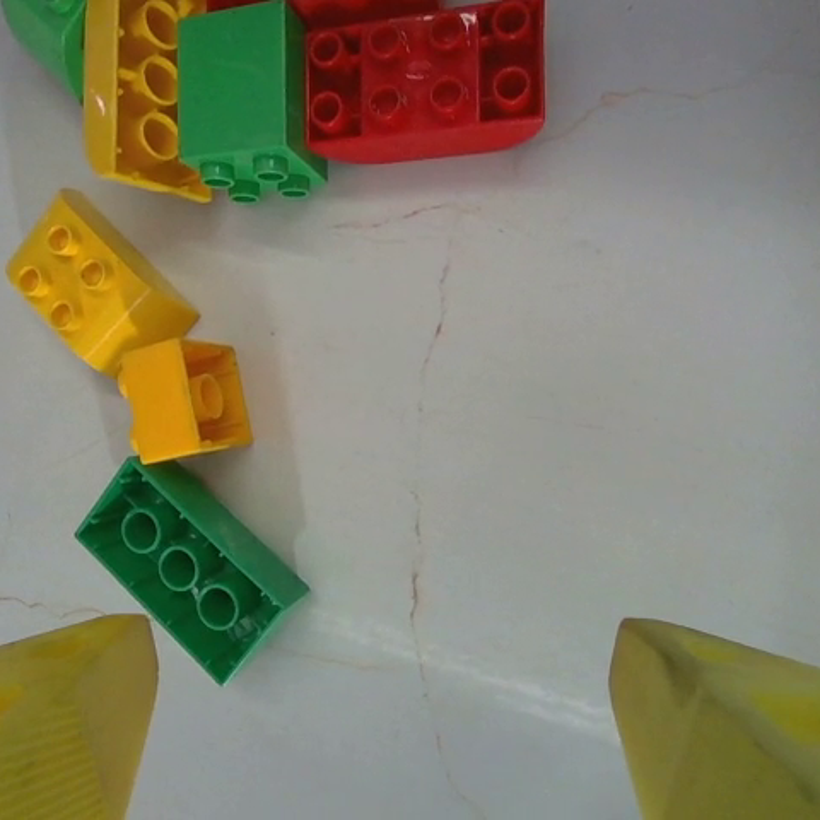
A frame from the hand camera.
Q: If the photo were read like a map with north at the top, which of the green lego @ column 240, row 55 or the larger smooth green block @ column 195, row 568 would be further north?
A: the green lego
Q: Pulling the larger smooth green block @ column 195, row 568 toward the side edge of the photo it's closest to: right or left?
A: left
